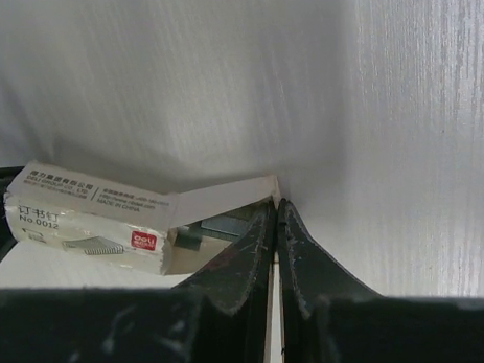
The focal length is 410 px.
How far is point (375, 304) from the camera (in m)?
0.033
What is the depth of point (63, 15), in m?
0.129
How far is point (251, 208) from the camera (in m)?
0.144
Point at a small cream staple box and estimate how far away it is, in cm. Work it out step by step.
Pixel: (65, 209)
Edges: (6, 196), (169, 234)
Size in pixels = sqrt((169 - 6)**2 + (234 - 196)**2) = 167 px
Real size ~ 5.7 cm
Distance from the camera = focal length * real size / size in pixels = 410 * 5.7 / 167 = 14.0 cm
